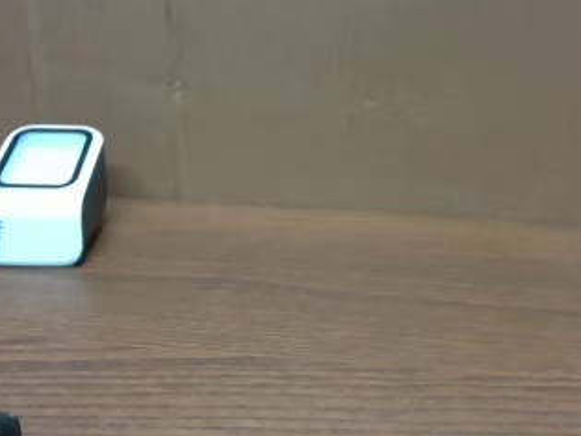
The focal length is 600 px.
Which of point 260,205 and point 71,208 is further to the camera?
point 260,205

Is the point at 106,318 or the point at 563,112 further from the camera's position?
the point at 563,112

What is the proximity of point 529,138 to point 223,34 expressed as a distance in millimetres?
313

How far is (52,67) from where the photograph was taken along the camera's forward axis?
611 mm

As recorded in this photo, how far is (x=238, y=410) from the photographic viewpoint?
360mm

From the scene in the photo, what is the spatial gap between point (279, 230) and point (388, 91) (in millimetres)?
171

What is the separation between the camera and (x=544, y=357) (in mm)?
414

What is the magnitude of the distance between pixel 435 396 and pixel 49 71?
1.594ft

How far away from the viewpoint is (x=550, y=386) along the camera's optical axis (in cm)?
38.5

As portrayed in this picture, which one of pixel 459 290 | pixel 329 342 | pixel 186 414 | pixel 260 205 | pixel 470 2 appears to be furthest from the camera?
pixel 260 205

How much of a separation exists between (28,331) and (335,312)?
0.222 meters

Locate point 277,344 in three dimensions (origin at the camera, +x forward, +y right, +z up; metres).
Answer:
(0.423, -0.009, -0.089)

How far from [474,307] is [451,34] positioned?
252 millimetres

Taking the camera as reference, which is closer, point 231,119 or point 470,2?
point 470,2

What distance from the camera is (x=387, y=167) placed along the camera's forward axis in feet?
2.012

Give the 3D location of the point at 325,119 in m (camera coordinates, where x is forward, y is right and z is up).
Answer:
(0.599, 0.035, 0.097)

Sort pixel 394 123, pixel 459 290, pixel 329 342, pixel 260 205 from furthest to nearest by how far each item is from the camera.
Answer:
1. pixel 260 205
2. pixel 394 123
3. pixel 459 290
4. pixel 329 342

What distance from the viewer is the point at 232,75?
59.2 cm

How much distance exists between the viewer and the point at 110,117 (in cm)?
62.6

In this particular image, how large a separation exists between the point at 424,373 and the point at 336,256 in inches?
6.59

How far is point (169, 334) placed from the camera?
1.411ft

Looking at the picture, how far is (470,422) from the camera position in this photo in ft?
1.166

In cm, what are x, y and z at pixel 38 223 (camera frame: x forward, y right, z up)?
(49.3, -20.5, -0.5)
